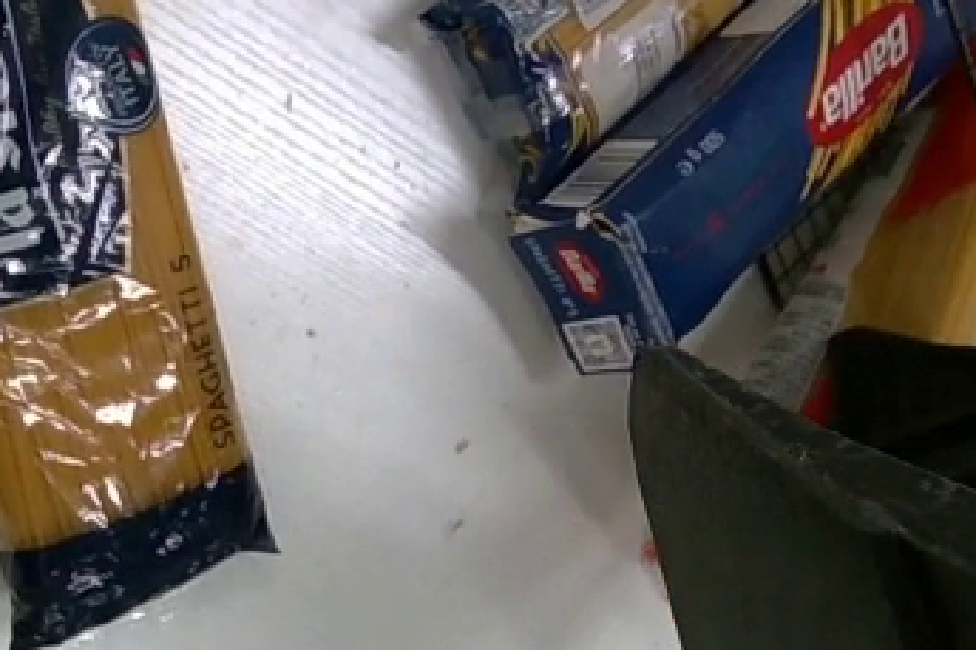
Imagine wiping the image blank with a sideways stroke beginning at the right border. Does the red logo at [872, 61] vanish ahead of the centre point?
=> Yes.
Of the left or right border of the picture, which does the red logo sit away from?
=> Left.
